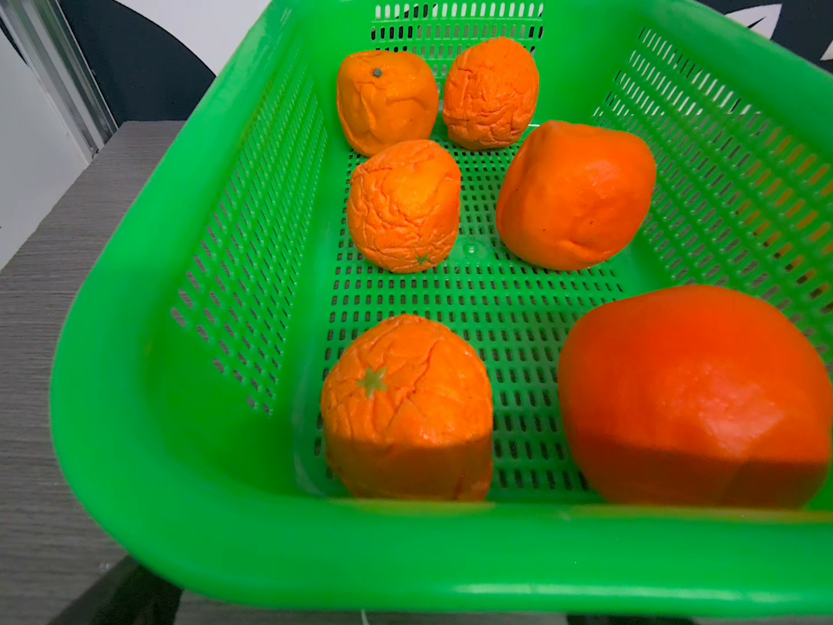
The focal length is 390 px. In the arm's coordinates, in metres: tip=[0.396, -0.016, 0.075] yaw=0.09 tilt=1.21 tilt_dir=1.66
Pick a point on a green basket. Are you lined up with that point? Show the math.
Green basket: pixel (396, 569)
Spot straight below the gripper: (360, 552)
Gap right in the picture ≈ 0.006 m
Gap up in the picture ≈ -0.013 m
Picture right, in the arm's axes = (cos(yaw), sin(yaw)) = (cos(0.09), sin(0.09)) = (0.996, 0.090)
Picture up, in the arm's axes = (-sin(yaw), cos(yaw)) = (-0.090, 0.996)
Move = gap right × picture right + gap up × picture up = 0.006 × (0.996, 0.090) + (-0.013) × (-0.090, 0.996) = (0.007, -0.012) m
Target = tip + move = (0.396, -0.016) + (0.007, -0.012) = (0.403, -0.028) m
Distance to move = √(0.007² + (-0.012)²) = 0.014 m
Lined up (within 0.02 m)? 0.014 < 0.02, so yes
